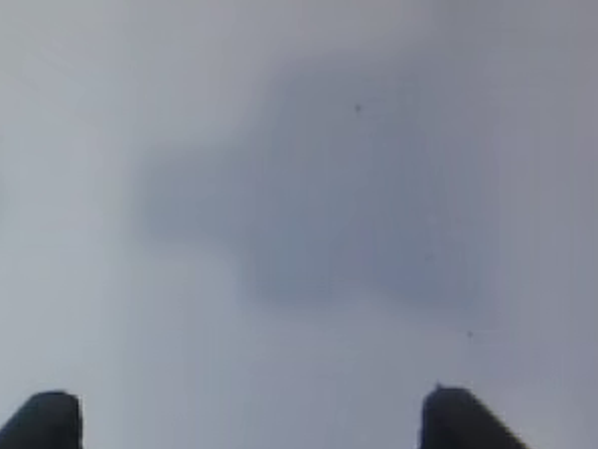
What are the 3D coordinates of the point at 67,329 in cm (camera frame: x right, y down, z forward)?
(-5.9, 2.7, 24.8)

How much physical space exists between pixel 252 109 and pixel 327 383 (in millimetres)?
74

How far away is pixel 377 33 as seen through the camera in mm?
269

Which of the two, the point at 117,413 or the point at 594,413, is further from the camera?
the point at 594,413

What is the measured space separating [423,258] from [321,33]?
0.218ft

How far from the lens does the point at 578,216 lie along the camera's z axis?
0.912 ft

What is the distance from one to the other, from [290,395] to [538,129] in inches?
3.91

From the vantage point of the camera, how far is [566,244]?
0.277 m

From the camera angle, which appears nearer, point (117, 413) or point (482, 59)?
point (117, 413)

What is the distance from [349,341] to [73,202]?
0.081 m

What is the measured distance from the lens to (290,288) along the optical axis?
10.24 inches

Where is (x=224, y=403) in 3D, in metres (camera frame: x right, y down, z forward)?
(-0.019, 0.046, 0.255)

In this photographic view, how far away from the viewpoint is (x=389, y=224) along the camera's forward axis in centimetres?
26.7

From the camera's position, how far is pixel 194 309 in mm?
255

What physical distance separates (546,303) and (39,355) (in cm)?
13.6

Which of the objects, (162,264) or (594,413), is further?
(594,413)

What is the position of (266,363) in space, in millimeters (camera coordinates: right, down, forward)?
(-8, 36, 258)

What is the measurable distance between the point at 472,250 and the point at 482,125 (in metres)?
0.034

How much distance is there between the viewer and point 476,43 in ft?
0.900

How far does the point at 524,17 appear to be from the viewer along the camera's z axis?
0.278 meters

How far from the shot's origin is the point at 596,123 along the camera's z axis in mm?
280
